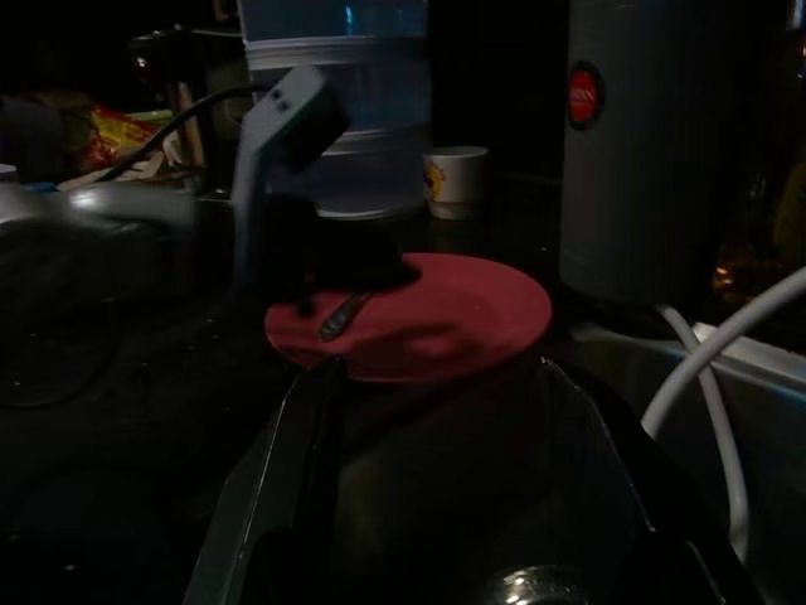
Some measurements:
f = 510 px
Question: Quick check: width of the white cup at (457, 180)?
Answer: About 7.2 cm.

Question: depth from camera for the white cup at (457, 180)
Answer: Depth: 62.4 cm.

